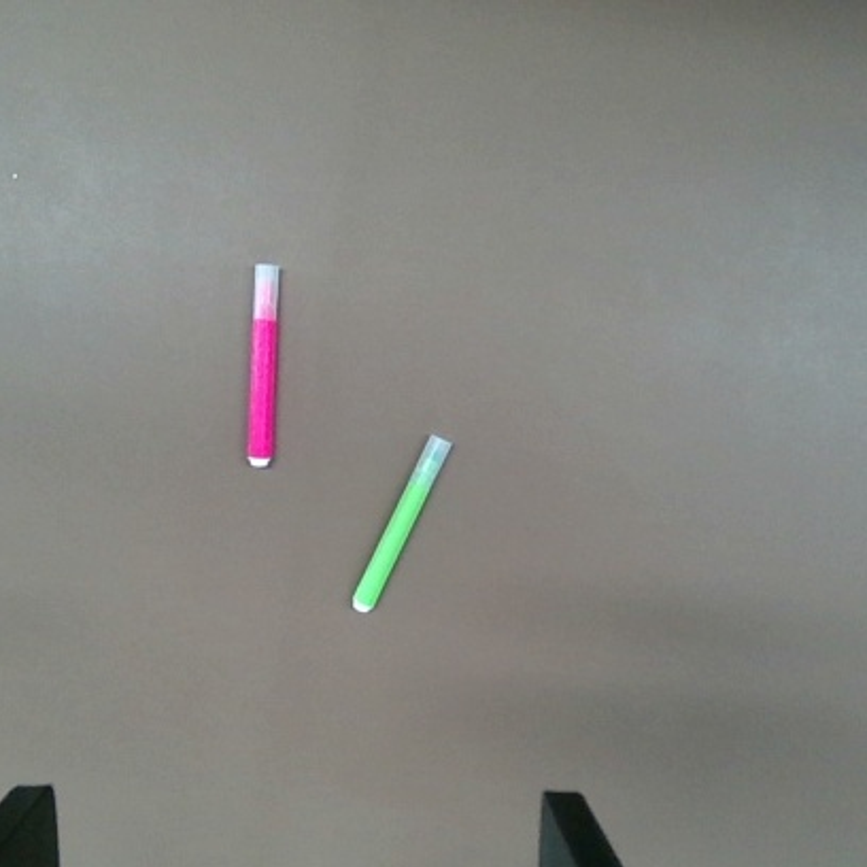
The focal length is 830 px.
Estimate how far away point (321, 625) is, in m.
0.59
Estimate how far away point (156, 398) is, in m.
0.56
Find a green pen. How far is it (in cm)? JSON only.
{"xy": [434, 455], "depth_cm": 55.6}
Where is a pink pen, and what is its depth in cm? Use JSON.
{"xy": [264, 275], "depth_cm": 54.1}
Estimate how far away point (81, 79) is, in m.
0.53
